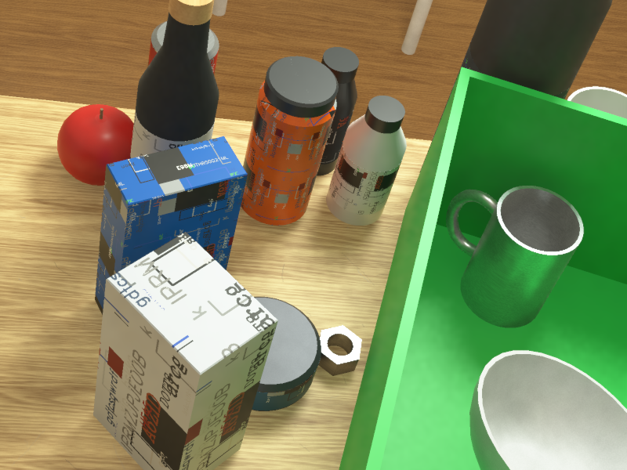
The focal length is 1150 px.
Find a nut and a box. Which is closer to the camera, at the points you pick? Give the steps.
Nut: at (343, 341), depth ≈ 89.3 cm
Box: at (179, 359), depth ≈ 67.6 cm
Depths: 67.6 < 89.3
Closer to the camera: box
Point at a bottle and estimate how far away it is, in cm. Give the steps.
Location: (367, 163)
Edges: (340, 150), (398, 169)
Apparent span = √((398 - 340)² + (169 - 150)²) = 61 px
Physical span ≈ 4.9 cm
Distance from the camera = focal length × physical span / apparent span = 1150 × 4.9 / 61 = 92.4 cm
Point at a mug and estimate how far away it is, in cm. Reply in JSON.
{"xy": [508, 265], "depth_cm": 88.8}
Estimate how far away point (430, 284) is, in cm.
95.4
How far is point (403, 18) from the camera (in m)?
2.324
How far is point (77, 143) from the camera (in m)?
0.911
